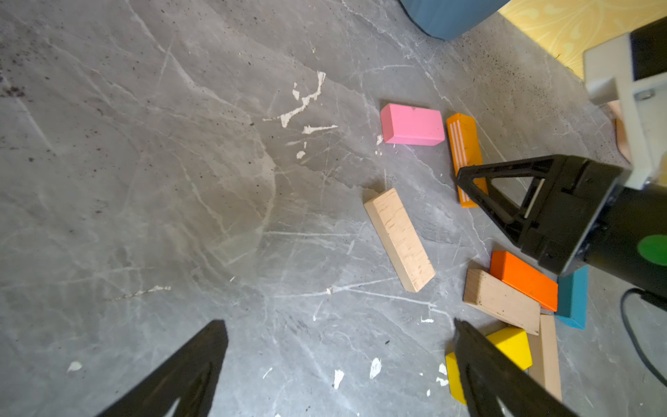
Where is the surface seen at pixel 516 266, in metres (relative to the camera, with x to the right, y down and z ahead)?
(0.177, 0.059, 0.227)

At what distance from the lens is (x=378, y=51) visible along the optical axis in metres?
0.224

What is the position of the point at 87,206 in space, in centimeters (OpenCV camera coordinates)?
(-13.0, 0.3, 12.2)

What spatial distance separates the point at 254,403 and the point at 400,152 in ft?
0.662

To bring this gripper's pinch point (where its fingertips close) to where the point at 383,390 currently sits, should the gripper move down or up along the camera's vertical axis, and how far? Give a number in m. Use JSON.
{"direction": "down", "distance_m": 0.078}

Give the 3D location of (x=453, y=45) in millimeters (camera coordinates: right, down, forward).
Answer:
(138, -172, 274)

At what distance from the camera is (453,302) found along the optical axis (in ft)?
0.686

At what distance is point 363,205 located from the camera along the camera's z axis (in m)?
0.189

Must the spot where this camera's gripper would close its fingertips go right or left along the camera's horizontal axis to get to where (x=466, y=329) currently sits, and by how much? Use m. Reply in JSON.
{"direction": "right", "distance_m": 0.048}

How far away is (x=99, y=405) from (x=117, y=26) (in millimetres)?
194

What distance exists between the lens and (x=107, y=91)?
133 mm

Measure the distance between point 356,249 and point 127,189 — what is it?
14.7cm

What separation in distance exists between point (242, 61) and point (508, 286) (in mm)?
289

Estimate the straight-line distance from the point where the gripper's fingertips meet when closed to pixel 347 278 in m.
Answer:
0.078

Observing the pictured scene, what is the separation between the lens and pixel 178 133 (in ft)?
0.474

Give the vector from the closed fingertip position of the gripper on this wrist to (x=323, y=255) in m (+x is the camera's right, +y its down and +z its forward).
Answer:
(-0.009, -0.014, 0.073)

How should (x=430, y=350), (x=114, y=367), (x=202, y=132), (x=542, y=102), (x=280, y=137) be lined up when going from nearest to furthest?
1. (x=114, y=367)
2. (x=202, y=132)
3. (x=280, y=137)
4. (x=430, y=350)
5. (x=542, y=102)

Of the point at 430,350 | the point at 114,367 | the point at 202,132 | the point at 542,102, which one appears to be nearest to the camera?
the point at 114,367

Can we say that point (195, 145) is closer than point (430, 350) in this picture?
Yes

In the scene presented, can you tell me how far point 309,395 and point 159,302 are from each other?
0.344ft

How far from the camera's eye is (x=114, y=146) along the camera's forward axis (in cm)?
13.0

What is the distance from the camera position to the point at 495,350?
7.4 centimetres

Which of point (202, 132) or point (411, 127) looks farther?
point (411, 127)

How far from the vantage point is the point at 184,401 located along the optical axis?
0.080 meters

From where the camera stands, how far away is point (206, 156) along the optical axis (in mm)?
148

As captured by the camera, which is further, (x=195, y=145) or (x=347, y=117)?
(x=347, y=117)

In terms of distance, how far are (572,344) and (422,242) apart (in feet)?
0.775
